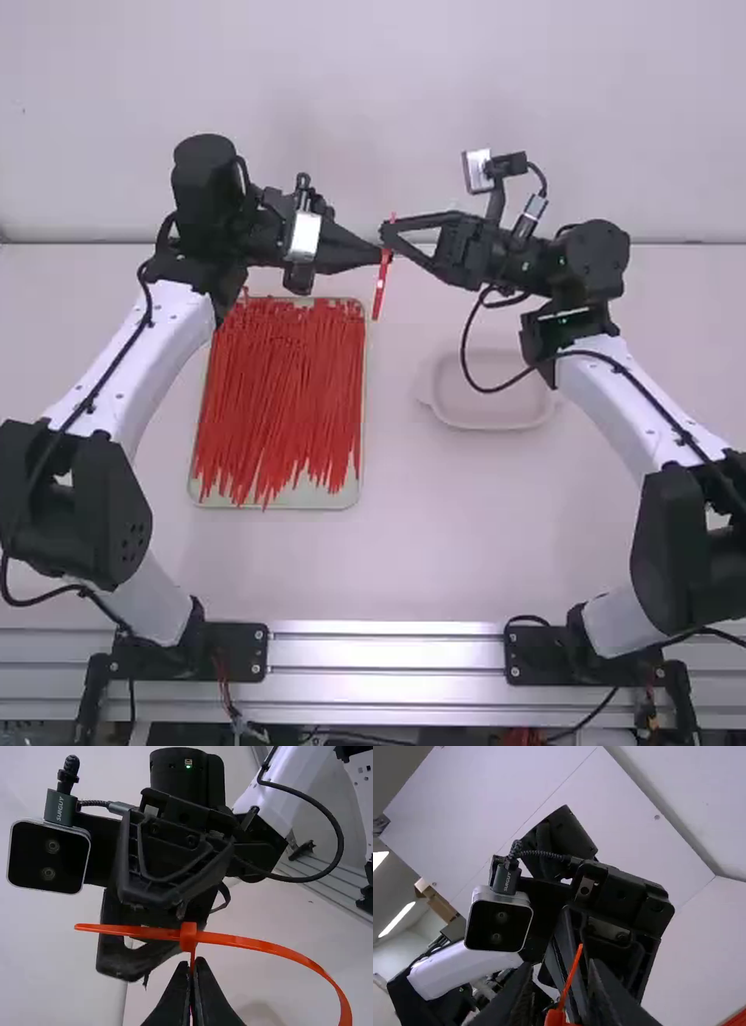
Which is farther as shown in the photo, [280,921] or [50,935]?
[280,921]

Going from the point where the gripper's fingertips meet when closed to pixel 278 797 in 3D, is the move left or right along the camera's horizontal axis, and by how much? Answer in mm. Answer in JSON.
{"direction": "right", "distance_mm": 94}

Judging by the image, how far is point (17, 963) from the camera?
0.460m

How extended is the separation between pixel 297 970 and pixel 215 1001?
52.9 cm

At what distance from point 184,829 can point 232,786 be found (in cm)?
78.9

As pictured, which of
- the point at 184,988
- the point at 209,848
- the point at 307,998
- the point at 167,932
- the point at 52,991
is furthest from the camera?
the point at 52,991

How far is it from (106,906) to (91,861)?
51 millimetres

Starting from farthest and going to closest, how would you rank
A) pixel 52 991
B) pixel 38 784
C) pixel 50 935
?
pixel 38 784 → pixel 50 935 → pixel 52 991

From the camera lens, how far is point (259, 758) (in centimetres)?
78.3

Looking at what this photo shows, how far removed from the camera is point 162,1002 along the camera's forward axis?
61 mm

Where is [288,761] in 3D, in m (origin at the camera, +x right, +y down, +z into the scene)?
(0.105, -0.138, 0.245)

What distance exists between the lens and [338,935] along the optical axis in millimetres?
533

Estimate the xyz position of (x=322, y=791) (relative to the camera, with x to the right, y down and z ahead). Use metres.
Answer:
(0.492, -0.362, 0.846)

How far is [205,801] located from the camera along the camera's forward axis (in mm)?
223

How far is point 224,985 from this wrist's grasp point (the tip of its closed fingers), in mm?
531

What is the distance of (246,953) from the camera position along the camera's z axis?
2.061 ft

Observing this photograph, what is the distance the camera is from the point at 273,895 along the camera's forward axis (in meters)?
0.789

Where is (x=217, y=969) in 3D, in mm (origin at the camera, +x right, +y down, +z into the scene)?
(72, 225, 629)

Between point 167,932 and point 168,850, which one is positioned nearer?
point 167,932

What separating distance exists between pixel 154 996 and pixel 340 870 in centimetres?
66.0

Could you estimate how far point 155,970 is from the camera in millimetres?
759

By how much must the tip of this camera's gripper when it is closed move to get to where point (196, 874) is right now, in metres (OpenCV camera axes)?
(0.002, -0.040, 0.006)

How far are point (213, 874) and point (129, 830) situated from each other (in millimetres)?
47

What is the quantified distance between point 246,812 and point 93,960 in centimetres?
63.9

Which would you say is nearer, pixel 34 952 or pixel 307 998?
pixel 307 998

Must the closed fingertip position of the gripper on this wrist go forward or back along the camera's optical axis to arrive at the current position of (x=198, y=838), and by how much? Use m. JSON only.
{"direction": "forward", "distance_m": 0.037}

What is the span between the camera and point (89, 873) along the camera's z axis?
0.163m
